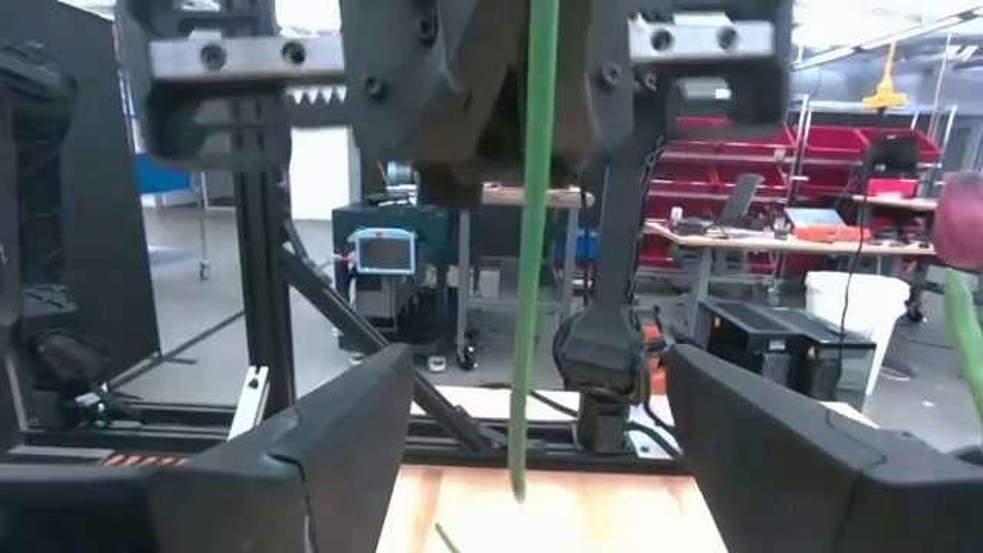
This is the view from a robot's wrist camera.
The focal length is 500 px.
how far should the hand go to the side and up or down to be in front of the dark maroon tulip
0.199 metres to the right and 0.010 metres up should do it.
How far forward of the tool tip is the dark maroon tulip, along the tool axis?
Something like 0.124 metres.
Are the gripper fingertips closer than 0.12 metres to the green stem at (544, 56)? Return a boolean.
true
